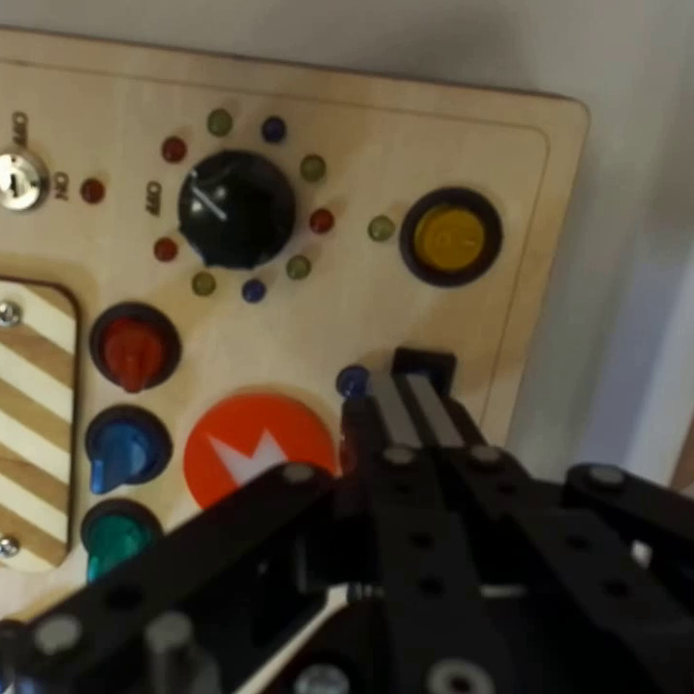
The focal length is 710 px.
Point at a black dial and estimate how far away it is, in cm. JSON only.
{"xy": [236, 208], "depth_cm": 15.4}
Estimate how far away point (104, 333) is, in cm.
17.3
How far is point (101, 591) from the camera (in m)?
0.093
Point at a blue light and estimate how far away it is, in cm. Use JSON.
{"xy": [354, 382], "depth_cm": 17.5}
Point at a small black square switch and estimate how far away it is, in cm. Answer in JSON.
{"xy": [419, 360], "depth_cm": 17.1}
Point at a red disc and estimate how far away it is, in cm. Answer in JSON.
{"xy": [251, 449], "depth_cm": 18.1}
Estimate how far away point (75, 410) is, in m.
0.182
